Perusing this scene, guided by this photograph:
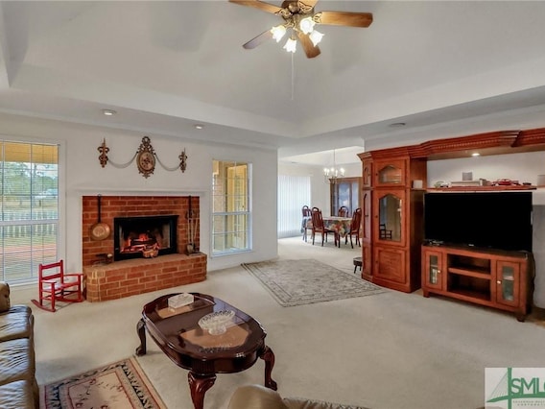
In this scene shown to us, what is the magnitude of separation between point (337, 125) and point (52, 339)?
4320 mm

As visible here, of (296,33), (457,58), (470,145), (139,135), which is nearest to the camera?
(296,33)

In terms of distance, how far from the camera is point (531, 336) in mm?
2753

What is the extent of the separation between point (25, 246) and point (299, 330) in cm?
360

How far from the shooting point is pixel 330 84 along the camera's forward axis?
3662mm

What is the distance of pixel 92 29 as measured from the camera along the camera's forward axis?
101 inches

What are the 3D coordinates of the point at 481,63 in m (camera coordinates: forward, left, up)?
(2.87, -2.13, 1.44)

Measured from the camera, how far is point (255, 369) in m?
2.24

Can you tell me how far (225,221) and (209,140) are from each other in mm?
1547

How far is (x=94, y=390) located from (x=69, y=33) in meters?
2.96

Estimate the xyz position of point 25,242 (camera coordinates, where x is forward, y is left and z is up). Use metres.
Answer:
(3.67, 3.15, -0.49)

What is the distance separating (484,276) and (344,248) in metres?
4.27

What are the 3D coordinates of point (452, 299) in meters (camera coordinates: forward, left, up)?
(3.77, -2.41, -1.27)

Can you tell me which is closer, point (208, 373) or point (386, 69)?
point (208, 373)

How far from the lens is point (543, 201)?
3307mm

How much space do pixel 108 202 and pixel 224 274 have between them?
2.15 metres

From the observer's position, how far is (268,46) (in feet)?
9.76

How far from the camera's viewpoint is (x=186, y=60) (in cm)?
308

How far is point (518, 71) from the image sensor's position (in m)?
2.79

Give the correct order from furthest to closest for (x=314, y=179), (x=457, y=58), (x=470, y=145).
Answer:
(x=314, y=179), (x=470, y=145), (x=457, y=58)

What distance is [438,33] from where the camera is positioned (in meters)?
2.62

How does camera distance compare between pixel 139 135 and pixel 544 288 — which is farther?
pixel 139 135
